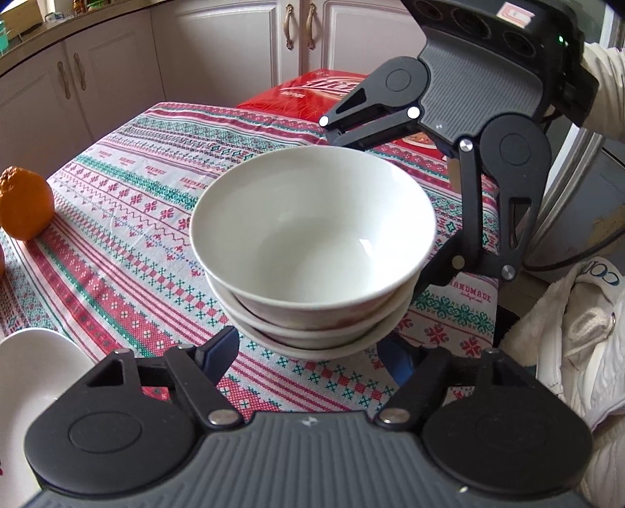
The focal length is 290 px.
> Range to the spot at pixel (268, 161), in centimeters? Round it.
16 cm
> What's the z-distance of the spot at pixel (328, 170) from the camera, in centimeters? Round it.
16 cm
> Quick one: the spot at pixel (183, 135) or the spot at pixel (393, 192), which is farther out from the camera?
The spot at pixel (183, 135)
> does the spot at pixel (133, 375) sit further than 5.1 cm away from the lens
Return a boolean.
True
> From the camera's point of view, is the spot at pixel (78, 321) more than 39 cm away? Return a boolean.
False
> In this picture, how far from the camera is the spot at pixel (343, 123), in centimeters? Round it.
19 cm
